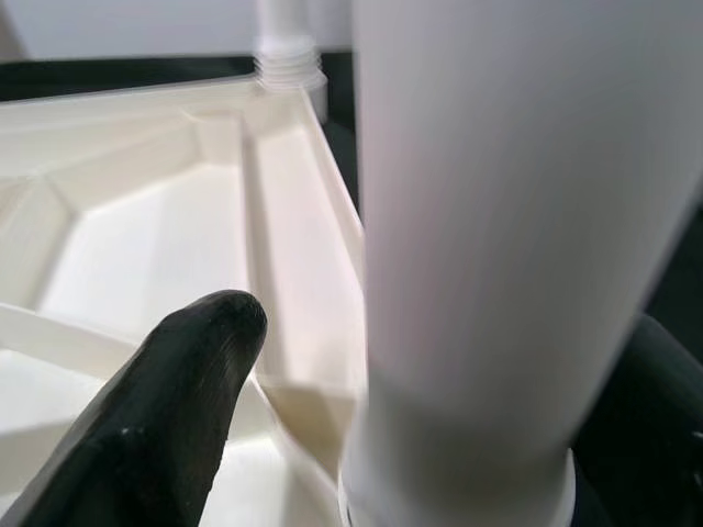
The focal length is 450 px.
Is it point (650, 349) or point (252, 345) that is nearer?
point (650, 349)

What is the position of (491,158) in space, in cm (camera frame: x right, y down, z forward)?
(1.2, -0.9, 3.9)

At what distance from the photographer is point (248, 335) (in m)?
0.09

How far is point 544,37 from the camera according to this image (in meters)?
0.03

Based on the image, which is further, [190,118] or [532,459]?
[190,118]

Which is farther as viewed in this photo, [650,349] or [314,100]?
[314,100]

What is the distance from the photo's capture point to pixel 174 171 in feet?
1.14

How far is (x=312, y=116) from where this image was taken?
1.139 feet

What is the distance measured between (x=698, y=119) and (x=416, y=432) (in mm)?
47

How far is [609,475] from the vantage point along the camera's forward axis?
6.4 centimetres

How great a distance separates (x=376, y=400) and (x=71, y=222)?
31.4 centimetres

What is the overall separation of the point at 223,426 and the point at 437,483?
36 mm

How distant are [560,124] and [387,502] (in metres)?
0.06

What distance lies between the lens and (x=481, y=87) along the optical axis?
3.6 centimetres

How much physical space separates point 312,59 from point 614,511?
1.115 ft

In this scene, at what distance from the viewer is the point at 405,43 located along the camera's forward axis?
0.04 meters

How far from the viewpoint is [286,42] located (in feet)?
1.05

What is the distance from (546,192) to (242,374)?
0.213ft

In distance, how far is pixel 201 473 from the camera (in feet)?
0.21

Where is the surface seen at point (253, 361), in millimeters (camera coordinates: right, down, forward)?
(-20, 21, 91)

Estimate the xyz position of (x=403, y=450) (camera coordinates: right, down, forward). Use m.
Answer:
(0.007, 0.027, 0.063)

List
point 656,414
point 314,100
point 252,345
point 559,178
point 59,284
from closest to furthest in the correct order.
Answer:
point 559,178 < point 656,414 < point 252,345 < point 59,284 < point 314,100

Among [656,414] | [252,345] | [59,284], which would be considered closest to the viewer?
[656,414]
